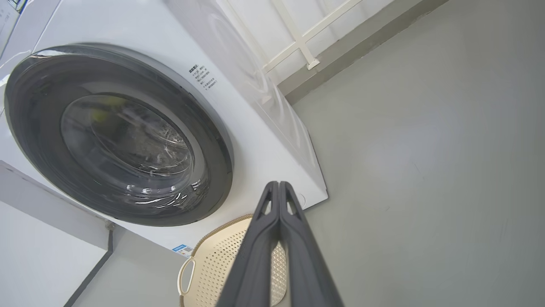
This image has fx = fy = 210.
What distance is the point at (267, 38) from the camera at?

1.054 m

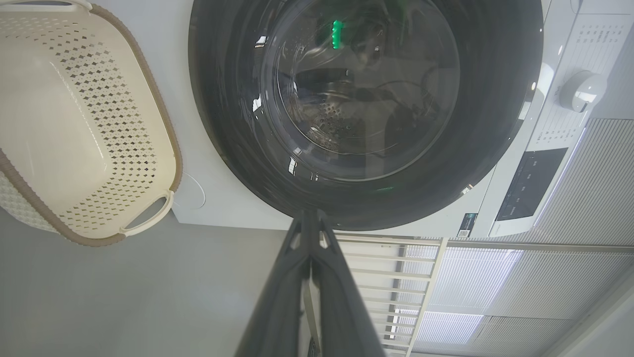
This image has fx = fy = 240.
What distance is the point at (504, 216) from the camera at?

0.461 m

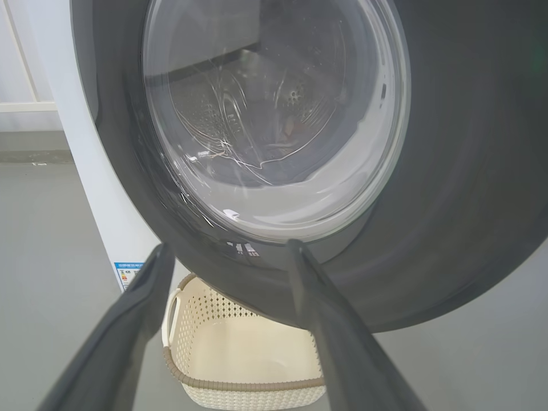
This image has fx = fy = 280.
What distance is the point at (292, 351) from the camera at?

0.543 m

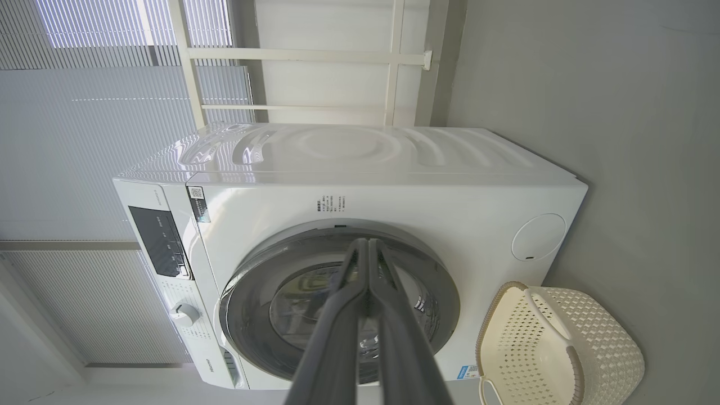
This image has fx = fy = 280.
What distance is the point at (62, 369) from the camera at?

1.727 m

